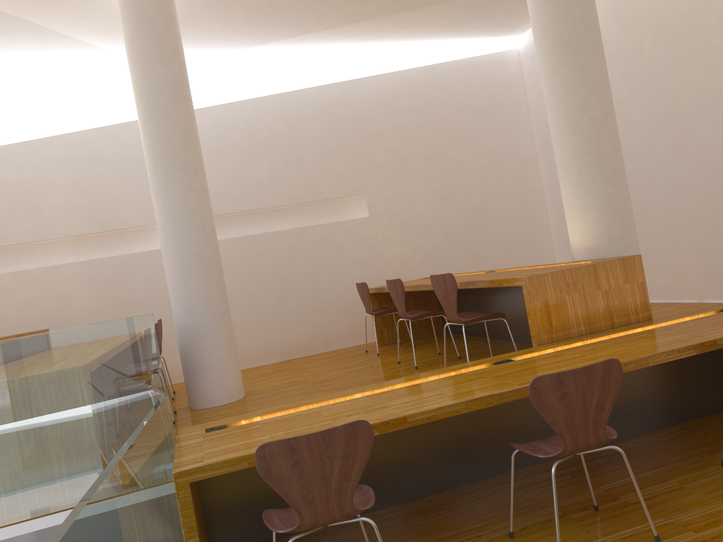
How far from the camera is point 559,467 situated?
3.21 m

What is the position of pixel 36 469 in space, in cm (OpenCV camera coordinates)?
(-139, 85, 268)

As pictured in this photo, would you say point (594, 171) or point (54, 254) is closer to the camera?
point (594, 171)

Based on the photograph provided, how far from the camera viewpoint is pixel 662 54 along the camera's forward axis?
5471 millimetres

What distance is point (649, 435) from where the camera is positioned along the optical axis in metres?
3.45

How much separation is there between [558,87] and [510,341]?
2099 mm

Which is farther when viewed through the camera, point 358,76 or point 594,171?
point 358,76

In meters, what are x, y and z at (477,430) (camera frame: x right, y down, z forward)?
(0.60, 0.82, 3.22)

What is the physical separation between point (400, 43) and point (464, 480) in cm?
526

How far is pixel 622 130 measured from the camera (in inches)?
241

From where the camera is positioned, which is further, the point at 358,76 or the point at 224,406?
the point at 358,76

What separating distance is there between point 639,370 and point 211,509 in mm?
2382

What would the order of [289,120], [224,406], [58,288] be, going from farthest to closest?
[289,120], [58,288], [224,406]

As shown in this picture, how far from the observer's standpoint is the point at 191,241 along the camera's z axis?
4643mm

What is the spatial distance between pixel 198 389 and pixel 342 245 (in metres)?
2.73

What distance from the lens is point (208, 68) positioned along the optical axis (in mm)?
6731

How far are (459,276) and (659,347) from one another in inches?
94.6

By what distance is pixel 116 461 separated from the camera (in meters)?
1.73

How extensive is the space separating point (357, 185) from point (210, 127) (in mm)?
1692

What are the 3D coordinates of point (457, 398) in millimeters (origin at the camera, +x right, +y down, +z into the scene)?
(380, 506, 2487)

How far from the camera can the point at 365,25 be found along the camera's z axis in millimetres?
6263

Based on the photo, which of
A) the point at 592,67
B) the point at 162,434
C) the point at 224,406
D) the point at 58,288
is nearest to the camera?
the point at 162,434

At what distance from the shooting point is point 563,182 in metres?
4.24
